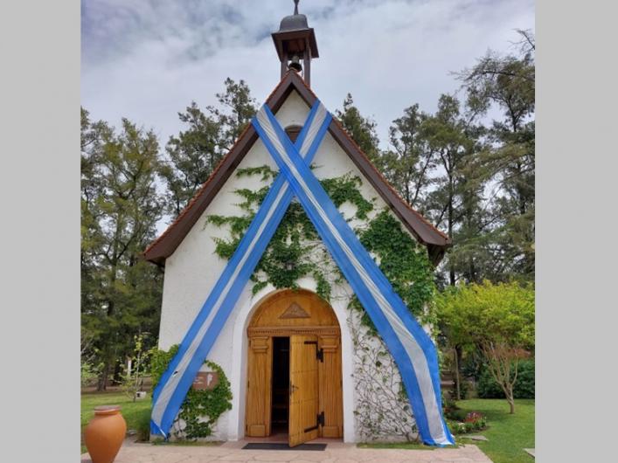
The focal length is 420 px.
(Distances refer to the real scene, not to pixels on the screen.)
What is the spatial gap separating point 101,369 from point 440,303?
19.3 metres

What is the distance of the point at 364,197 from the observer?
921 cm

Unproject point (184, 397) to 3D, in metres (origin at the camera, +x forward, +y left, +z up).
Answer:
(8.61, 2.53, -3.38)

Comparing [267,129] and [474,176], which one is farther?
[474,176]

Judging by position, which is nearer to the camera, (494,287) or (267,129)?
(267,129)

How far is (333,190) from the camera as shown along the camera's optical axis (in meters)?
9.30

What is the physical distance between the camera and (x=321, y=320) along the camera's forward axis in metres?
9.08

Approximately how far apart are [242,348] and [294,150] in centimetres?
442

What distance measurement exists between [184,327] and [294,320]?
7.71 feet

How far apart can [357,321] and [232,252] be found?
3095mm

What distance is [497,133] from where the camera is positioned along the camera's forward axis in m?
25.5

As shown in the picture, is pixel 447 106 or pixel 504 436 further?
pixel 447 106

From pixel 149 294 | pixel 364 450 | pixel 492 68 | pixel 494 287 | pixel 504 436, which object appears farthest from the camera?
pixel 149 294

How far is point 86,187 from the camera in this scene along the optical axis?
25.7 m

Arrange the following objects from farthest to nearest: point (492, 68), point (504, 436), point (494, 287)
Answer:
point (492, 68) > point (494, 287) > point (504, 436)

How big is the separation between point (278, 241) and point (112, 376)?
19.7 meters

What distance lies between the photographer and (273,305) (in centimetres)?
935

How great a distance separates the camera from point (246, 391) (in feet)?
29.5

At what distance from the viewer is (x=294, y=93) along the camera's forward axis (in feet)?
34.1

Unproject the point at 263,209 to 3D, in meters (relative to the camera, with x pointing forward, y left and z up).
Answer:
(9.24, 0.99, 0.49)

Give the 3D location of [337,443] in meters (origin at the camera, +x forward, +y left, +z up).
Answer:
(8.15, -0.56, -4.09)

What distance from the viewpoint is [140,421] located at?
32.9 ft

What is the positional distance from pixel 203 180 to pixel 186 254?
1961 cm
